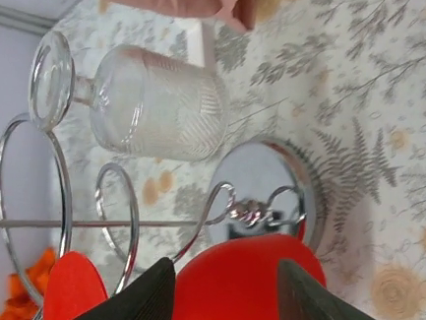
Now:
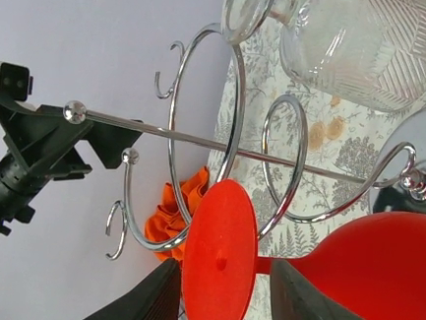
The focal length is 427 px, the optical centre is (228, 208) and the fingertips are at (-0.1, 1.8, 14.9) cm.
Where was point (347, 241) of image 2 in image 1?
[195, 276]
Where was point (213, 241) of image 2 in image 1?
[67, 313]
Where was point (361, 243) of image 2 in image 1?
[206, 274]
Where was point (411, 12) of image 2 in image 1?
[191, 80]
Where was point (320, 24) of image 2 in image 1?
[120, 101]
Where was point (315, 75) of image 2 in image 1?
[127, 143]
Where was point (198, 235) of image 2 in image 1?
[52, 311]
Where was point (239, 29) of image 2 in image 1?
[48, 116]
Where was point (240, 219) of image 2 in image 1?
[87, 286]
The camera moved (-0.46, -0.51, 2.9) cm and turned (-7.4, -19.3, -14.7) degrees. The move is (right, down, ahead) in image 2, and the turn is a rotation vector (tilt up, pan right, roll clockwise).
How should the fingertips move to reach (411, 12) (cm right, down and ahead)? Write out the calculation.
Same point in image 1: (191, 80)
Lens distortion: small, but there's too little parallax to triangulate reliably
Depth ≈ 22.0 cm
Right of the camera ≈ 9.6 cm
Down from the camera ≈ -10.2 cm
Offset = (right, down, depth) − fingertips = (9.6, -10.2, 22.0) − (-0.1, 1.8, 14.9) = (9.7, -12.0, 7.1) cm
Would the fingertips close on that exact spot? no
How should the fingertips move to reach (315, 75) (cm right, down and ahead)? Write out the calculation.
Same point in image 1: (127, 143)
Lens distortion: small
Without the rotation = (127, 143) rotated by (7.4, 19.3, 14.7) degrees = (298, 81)
Parallax in x = 298 − 315 = -17 px
Pixels from centre = 298 − 228 = 70 px
Depth = (focal length × move right − pixels from centre × move ahead) / parallax = (427 × (-0.46) − 70 × 2.9) / (-17) = (-196.42 − 203) / (-17) = -399.42 / (-17) = 23.5 cm
Right of the camera = (x − centre x) × depth / focal length = (315 − 228) × 23.5 / 427 = 4.8 cm
Down from the camera = (y − centre y) × depth / focal length = (75 − 208) × 23.5 / 427 = -7.3 cm
Offset = (right, down, depth) − fingertips = (4.8, -7.3, 23.5) − (-0.1, 1.8, 14.9) = (4.9, -9.1, 8.6) cm
Would the fingertips close on that exact spot? no
